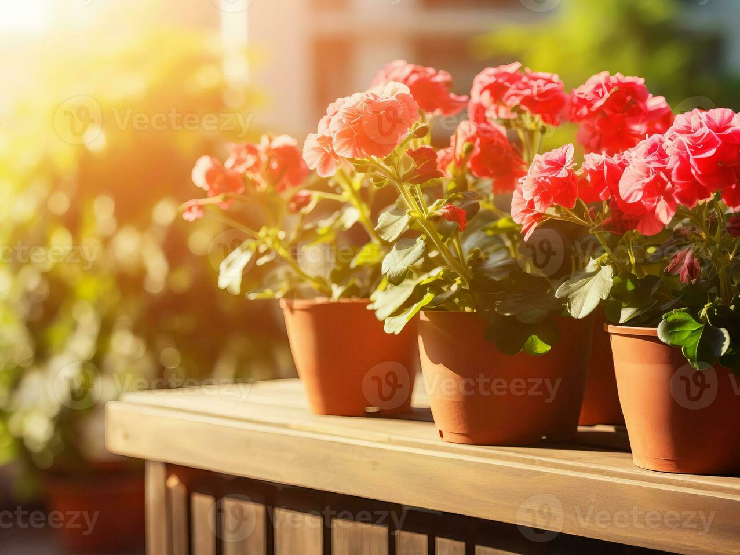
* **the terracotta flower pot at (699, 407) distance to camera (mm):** 996
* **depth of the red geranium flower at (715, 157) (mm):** 950
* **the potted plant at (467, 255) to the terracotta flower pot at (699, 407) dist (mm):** 276
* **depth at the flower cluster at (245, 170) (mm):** 1287
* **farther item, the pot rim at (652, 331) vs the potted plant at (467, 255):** potted plant
